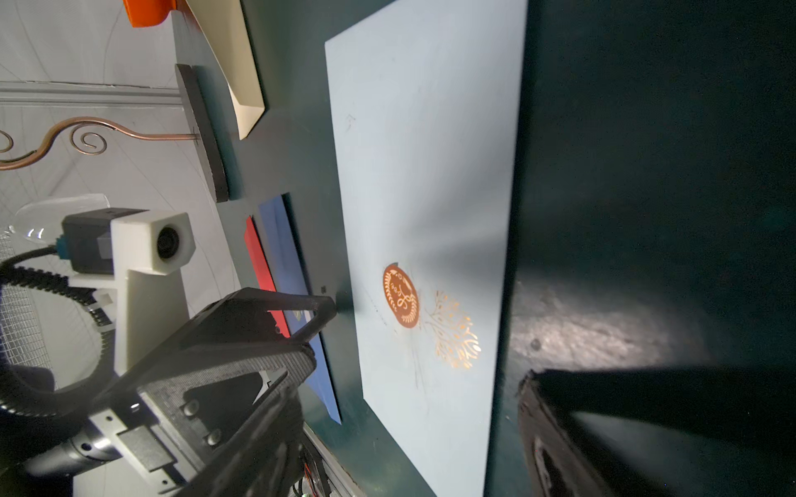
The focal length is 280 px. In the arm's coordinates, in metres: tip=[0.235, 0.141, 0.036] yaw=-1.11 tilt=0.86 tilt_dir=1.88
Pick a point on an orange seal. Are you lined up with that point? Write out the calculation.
Orange seal: at (400, 296)
Spot straight below the gripper: (467, 356)
Gap right in the picture ≈ -0.043 m
Gap up in the picture ≈ 0.008 m
Picture right, in the arm's axes = (cos(yaw), sin(yaw)) = (cos(-1.11), sin(-1.11)) = (0.445, -0.896)
Picture up, in the arm's axes = (-sin(yaw), cos(yaw)) = (0.896, 0.445)
Move = gap right × picture right + gap up × picture up = -0.043 × (0.445, -0.896) + 0.008 × (0.896, 0.445) = (-0.012, 0.042) m
New position = tip + move = (0.235, 0.141) + (-0.012, 0.042) = (0.223, 0.183) m
Distance to move = √((-0.012)² + 0.042²) = 0.044 m
Lined up (within 0.02 m)? 0.044 ≥ 0.02, so no
